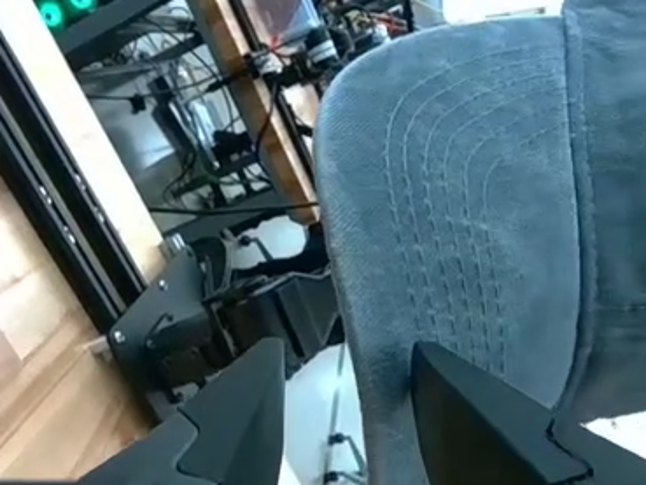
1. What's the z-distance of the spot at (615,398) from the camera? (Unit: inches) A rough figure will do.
6 in.
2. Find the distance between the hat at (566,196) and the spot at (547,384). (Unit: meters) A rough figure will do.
0.04 m.
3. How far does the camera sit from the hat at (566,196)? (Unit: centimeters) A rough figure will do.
13 cm.
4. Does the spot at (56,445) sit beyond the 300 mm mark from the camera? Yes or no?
Yes.
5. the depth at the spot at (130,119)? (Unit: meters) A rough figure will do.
2.34 m.
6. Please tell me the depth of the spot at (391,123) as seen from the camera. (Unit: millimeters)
120 mm.
